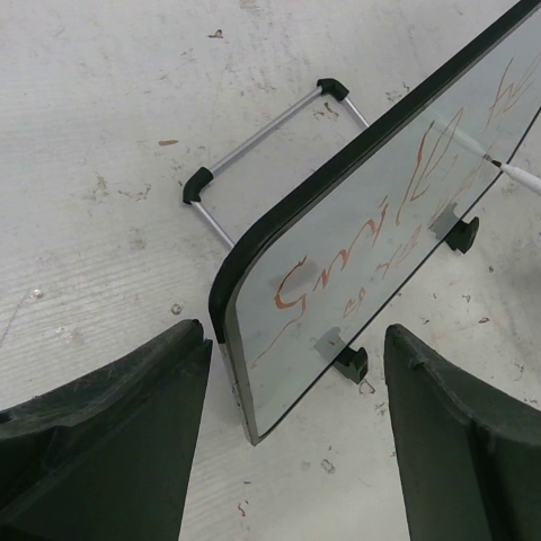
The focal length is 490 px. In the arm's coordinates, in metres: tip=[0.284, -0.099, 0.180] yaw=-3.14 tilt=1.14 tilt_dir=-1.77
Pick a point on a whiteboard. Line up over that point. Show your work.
Whiteboard: at (324, 259)
Spot straight below the gripper: (273, 336)
Error right in the image ≈ 0.011 m
Error up in the image ≈ 0.025 m
Image right, in the arm's axes = (cos(yaw), sin(yaw)) = (cos(-3.14), sin(-3.14)) = (-1.000, -0.002)
Image up, in the arm's axes = (-sin(yaw), cos(yaw)) = (0.002, -1.000)
Move = error right × image right + error up × image up = 0.011 × (-1.000, -0.002) + 0.025 × (0.002, -1.000) = (-0.011, -0.025) m
Goal = tip + move = (0.284, -0.099) + (-0.011, -0.025) = (0.273, -0.124) m
Distance to move = √((-0.011)² + (-0.025)²) = 0.027 m
Lined up before the move (within 0.02 m)? 0.027 ≥ 0.02, so no
